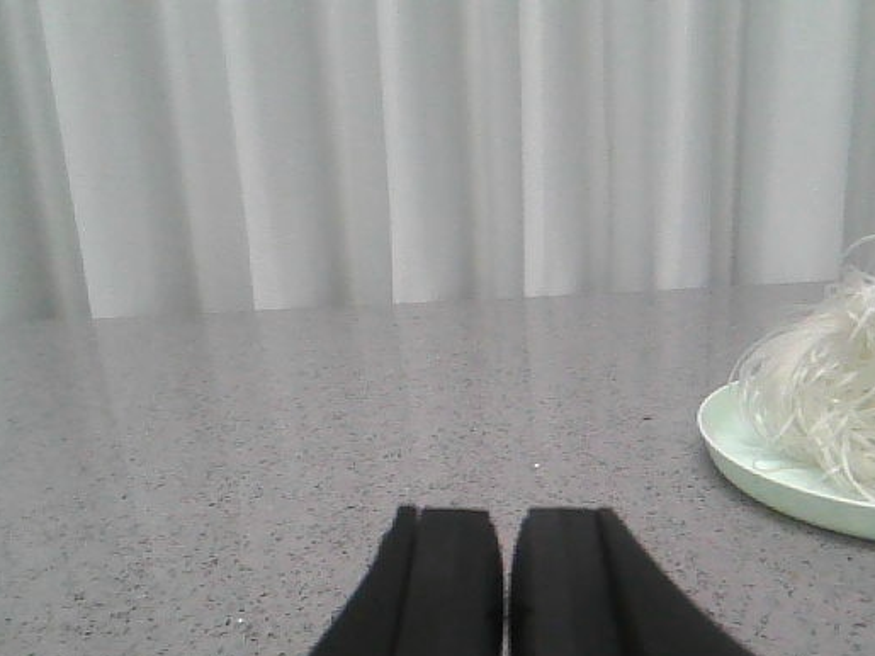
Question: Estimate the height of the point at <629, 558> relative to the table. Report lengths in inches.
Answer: ~4.8in

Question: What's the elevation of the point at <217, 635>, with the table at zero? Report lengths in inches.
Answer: ~0.0in

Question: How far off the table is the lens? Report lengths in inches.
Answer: ~6.9in

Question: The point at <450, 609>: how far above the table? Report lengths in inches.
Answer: ~4.8in

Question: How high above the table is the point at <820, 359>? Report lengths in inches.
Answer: ~2.3in

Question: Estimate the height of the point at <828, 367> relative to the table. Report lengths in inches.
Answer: ~2.2in

